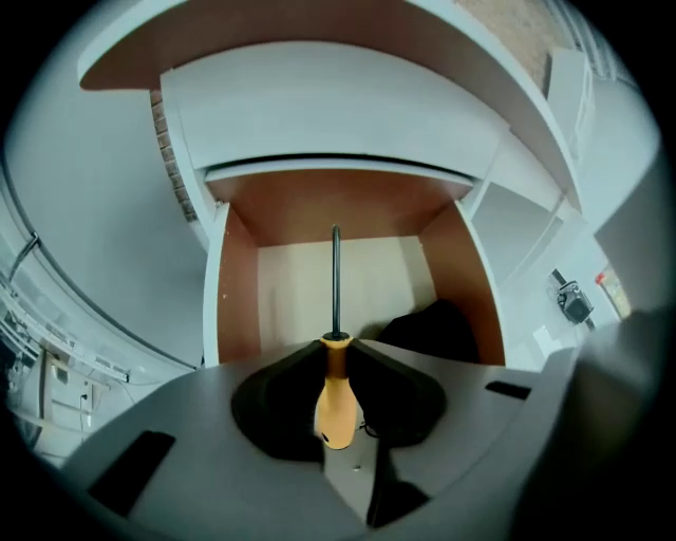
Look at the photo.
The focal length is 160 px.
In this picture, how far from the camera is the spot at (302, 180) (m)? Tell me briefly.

0.126 metres, roughly.

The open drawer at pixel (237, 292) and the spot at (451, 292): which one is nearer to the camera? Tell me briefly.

Pretty sure it's the open drawer at pixel (237, 292).

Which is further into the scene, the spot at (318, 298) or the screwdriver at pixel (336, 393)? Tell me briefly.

The spot at (318, 298).

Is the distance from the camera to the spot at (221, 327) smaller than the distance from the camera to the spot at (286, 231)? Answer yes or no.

yes

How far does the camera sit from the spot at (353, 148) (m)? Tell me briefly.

About 0.105 metres.

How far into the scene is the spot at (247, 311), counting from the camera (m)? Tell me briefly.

Approximately 0.158 metres.

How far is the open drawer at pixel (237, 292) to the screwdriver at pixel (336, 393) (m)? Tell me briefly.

Best guess: 0.123 metres.

